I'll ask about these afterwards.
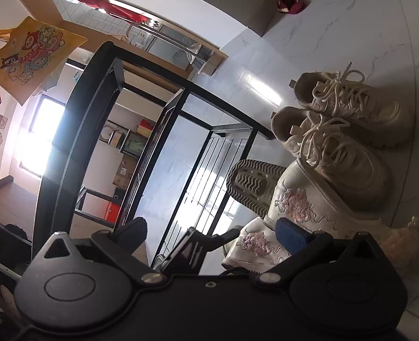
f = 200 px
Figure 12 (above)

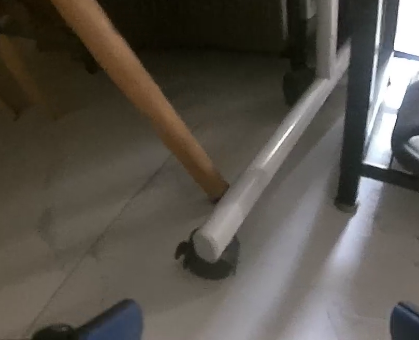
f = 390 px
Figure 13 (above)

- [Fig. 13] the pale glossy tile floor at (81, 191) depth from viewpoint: 46.9 centimeters
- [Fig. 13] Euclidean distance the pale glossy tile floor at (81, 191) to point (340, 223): 31.2 centimeters
